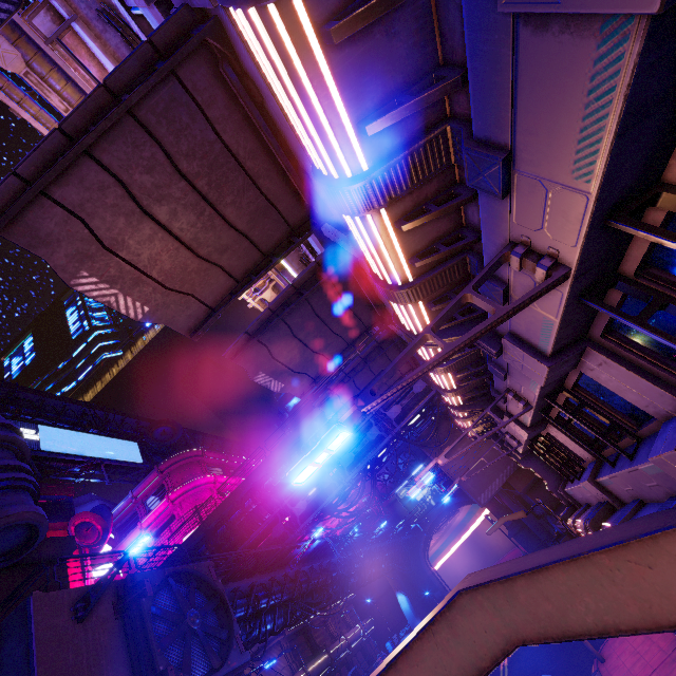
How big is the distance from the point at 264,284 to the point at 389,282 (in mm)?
18995

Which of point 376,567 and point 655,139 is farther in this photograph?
point 376,567

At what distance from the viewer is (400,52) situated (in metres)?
2.47

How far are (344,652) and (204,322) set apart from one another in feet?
161

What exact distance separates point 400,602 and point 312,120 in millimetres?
56929

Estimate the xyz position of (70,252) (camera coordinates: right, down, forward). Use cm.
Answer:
(-429, -136, 541)

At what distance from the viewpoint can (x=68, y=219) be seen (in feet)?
17.0

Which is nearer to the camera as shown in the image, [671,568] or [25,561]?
[671,568]

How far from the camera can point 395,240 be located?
12.8 feet

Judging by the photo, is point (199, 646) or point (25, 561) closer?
point (199, 646)

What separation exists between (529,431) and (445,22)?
9.01 meters

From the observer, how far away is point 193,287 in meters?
7.07

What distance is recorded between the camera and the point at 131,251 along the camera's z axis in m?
5.96

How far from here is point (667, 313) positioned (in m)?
3.57

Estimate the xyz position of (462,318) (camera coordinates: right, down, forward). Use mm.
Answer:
(2041, -321, 5559)

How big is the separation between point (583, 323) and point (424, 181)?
2.76 m

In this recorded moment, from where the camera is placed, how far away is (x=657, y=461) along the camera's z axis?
4355 mm

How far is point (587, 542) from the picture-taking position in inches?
40.4

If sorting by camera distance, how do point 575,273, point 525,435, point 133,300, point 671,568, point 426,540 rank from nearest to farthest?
point 671,568
point 575,273
point 133,300
point 525,435
point 426,540

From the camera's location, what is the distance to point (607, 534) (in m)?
1.03

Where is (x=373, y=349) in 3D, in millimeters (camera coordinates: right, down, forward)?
(1349, 423, 12883)

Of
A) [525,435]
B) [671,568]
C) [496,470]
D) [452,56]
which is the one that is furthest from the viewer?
[496,470]

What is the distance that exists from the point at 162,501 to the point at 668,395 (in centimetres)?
5068
